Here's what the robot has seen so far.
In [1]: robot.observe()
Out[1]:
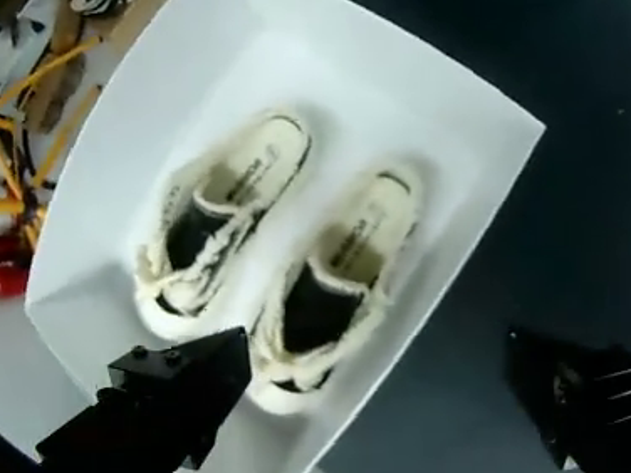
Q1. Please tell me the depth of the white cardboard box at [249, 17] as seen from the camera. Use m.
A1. The estimated depth of the white cardboard box at [249, 17] from the camera is 0.320 m.

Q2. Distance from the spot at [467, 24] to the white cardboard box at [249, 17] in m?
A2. A string stretched from the white cardboard box at [249, 17] to the spot at [467, 24] would measure 0.238 m.

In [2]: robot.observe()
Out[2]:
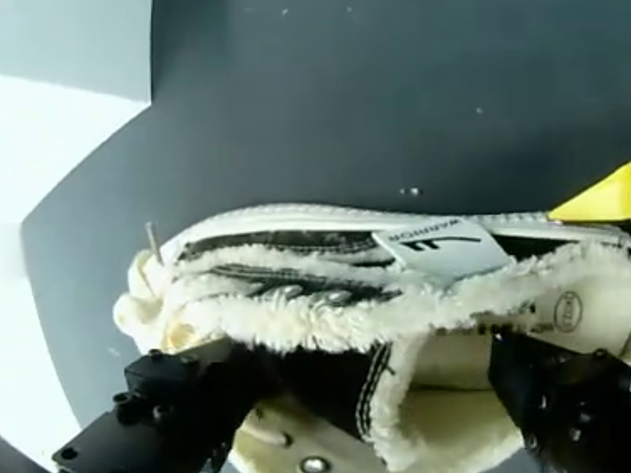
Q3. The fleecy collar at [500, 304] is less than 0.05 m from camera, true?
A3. no

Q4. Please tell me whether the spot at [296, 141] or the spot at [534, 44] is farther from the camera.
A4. In terms of distance to the camera, between the spot at [296, 141] and the spot at [534, 44] the larger belongs to the spot at [296, 141].

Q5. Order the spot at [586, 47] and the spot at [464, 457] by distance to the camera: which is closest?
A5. Between the spot at [586, 47] and the spot at [464, 457], the one closer to the camera is the spot at [464, 457].

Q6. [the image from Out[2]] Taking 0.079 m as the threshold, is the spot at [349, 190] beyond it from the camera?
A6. yes

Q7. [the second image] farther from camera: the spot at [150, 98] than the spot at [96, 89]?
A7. yes

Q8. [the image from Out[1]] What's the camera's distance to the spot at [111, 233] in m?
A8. The spot at [111, 233] sits 0.355 m from the camera.

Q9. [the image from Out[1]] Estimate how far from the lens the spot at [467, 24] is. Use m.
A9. From the lens, the spot at [467, 24] is about 0.312 m away.

